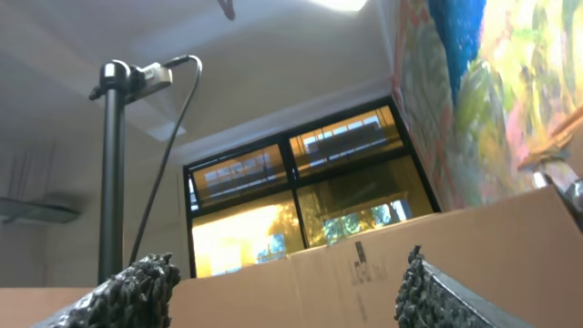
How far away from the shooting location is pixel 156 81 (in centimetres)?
35.9

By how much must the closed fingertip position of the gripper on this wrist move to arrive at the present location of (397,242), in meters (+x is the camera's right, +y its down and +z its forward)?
(0.341, 0.216, 0.828)

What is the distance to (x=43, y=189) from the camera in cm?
345.9

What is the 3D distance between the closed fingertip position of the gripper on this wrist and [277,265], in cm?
98.7

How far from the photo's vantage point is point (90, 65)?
2.371m

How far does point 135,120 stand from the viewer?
293.2 centimetres

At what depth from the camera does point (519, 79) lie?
932mm

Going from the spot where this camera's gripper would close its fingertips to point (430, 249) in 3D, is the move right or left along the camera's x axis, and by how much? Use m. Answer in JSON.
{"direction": "right", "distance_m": 0.428}

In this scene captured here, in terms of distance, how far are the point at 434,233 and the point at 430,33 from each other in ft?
3.754

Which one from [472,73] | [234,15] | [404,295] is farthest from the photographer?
[234,15]

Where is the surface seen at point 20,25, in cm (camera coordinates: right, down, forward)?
(-185.8, -94.7, 203.3)

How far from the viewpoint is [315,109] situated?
3.127 metres

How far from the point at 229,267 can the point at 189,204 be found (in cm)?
86.8

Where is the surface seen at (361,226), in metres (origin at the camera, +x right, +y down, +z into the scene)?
(0.697, 0.614, 2.849)

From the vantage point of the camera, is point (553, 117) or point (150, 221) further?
point (150, 221)

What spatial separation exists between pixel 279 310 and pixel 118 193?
2.772 feet

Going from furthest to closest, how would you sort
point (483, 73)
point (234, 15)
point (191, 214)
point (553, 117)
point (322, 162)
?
1. point (191, 214)
2. point (322, 162)
3. point (234, 15)
4. point (483, 73)
5. point (553, 117)

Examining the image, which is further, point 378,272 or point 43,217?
point 43,217

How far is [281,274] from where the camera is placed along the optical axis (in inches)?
39.83

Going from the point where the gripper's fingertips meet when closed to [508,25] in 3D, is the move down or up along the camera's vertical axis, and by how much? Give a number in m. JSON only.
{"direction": "up", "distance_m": 0.457}

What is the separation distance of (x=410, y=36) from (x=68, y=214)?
3946 mm

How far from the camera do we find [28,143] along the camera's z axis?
3.280 meters

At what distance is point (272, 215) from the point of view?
313.2cm

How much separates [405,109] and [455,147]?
1007 millimetres

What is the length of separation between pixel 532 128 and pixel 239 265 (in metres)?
2.744

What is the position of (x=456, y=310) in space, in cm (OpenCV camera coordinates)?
(3.7, 3.3, 6.5)

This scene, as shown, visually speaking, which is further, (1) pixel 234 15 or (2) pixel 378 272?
(1) pixel 234 15
